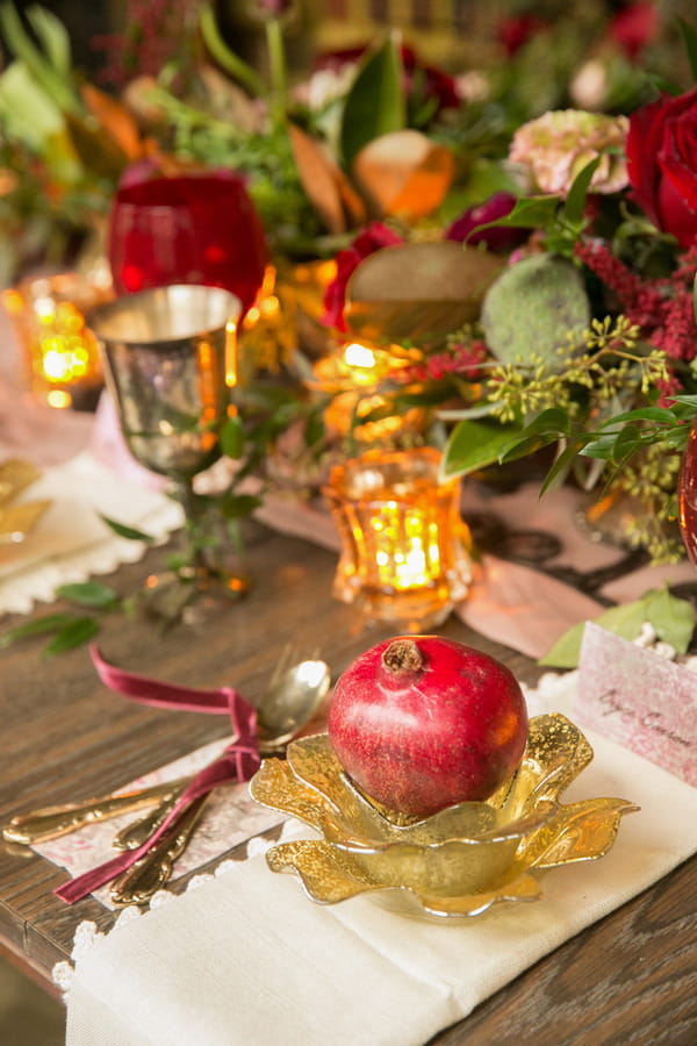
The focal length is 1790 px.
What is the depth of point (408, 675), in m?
0.68
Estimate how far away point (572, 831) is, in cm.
68.5
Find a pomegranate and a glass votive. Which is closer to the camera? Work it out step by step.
Pomegranate: at (428, 724), depth: about 67.3 cm
Glass votive: at (400, 538), depth: about 90.7 cm
Comparison: 67.3 < 90.7
Closer: pomegranate
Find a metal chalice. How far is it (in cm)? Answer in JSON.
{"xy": [175, 398], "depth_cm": 89.8}
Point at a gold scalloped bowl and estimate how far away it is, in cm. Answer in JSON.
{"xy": [442, 840], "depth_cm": 68.2}
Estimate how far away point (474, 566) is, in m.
0.96
